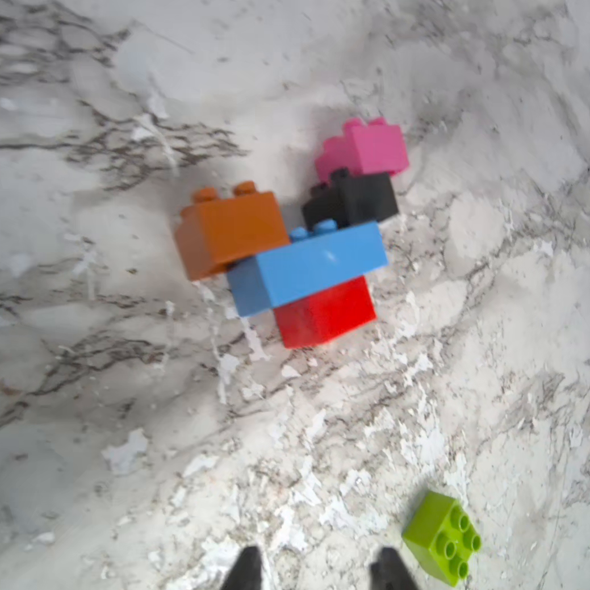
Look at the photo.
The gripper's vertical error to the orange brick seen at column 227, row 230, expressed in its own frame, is 2.4 in up.
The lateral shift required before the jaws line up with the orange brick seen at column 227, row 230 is 1.2 in left.
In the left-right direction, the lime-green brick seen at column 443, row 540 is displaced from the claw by 2.7 in right.
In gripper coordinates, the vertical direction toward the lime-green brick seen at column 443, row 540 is down.
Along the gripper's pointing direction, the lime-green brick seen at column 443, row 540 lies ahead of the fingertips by 2.9 in.
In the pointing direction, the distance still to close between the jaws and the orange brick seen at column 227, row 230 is 2.9 in.
